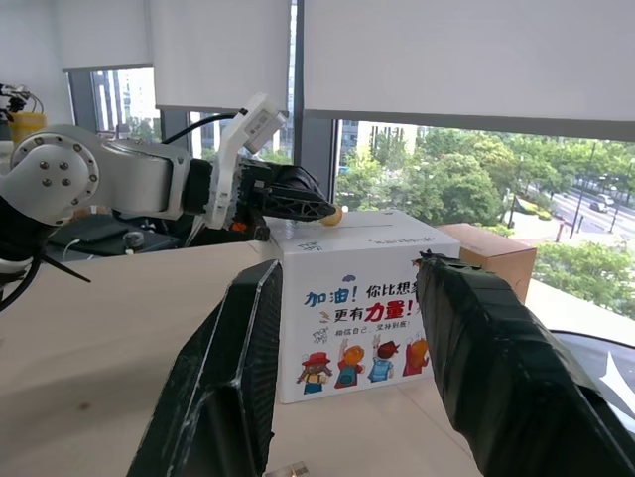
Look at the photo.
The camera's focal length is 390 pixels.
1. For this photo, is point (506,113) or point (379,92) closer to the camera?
Point (506,113).
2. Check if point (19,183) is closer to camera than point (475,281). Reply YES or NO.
NO.
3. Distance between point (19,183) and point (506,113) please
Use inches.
Roughly 29.1 inches.
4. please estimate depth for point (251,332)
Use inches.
Roughly 2.7 inches.
